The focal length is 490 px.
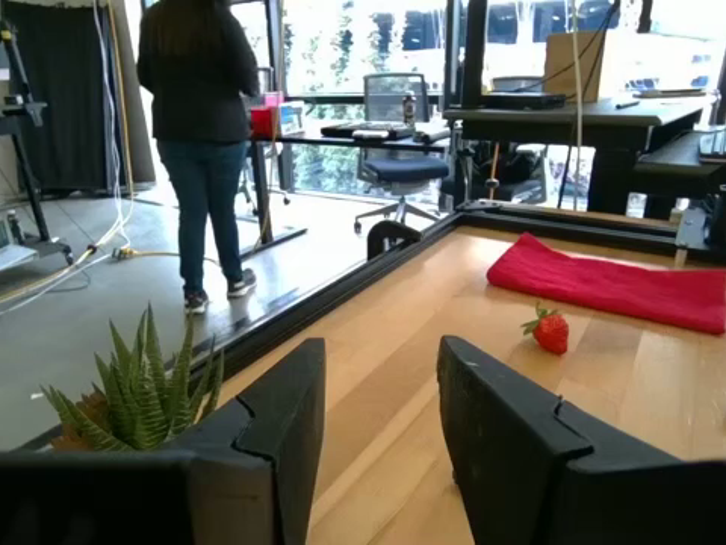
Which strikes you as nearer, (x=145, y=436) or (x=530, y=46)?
(x=145, y=436)

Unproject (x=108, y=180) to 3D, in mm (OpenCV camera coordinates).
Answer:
(-2138, -766, 3992)

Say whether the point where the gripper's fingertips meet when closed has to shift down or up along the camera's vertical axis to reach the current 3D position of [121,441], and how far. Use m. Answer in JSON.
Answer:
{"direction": "down", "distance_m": 0.068}

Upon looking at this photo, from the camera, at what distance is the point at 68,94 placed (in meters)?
3.821

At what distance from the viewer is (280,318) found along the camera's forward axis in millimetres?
505

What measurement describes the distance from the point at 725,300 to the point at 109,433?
0.580m

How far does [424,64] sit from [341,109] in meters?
0.690

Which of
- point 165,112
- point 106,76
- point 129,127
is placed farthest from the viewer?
point 129,127

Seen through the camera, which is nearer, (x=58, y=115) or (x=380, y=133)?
(x=380, y=133)

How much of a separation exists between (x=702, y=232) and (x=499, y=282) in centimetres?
32.6

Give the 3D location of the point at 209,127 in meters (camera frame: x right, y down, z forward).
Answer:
(-0.622, -0.583, 1.951)

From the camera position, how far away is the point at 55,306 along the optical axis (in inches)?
96.74

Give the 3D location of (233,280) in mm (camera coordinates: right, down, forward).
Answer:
(-652, 42, 2433)

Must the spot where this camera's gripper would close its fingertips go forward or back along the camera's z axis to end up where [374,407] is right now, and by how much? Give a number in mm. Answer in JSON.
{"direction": "forward", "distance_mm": 288}

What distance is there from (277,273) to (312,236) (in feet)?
2.060

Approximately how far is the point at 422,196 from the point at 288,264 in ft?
3.571

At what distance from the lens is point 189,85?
1882 millimetres

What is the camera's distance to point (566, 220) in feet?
2.620

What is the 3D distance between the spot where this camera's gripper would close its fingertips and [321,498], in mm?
241

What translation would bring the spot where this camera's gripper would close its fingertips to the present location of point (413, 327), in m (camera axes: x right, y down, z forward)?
(0.048, 0.038, 0.409)

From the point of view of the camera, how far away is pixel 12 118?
2.649 metres

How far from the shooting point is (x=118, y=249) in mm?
3172

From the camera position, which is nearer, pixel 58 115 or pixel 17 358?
pixel 17 358

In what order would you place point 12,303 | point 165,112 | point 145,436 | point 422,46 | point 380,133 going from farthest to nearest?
point 422,46
point 12,303
point 380,133
point 165,112
point 145,436

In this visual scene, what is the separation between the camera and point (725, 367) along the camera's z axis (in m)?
0.440

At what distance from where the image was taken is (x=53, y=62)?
12.289ft

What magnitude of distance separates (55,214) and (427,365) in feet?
14.714
